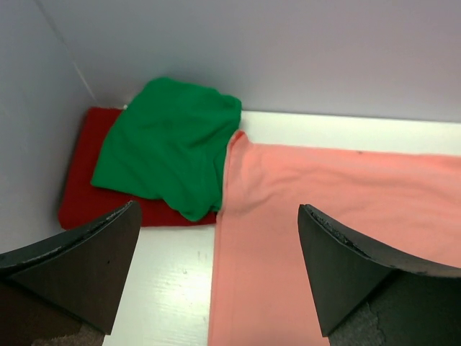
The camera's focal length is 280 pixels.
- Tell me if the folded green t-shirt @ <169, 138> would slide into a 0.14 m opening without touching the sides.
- no
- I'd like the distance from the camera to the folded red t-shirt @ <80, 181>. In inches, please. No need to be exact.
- around 16 in
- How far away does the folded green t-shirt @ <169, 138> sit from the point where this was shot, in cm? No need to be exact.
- around 40 cm
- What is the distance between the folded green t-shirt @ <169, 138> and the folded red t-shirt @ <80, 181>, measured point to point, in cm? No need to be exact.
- around 15 cm
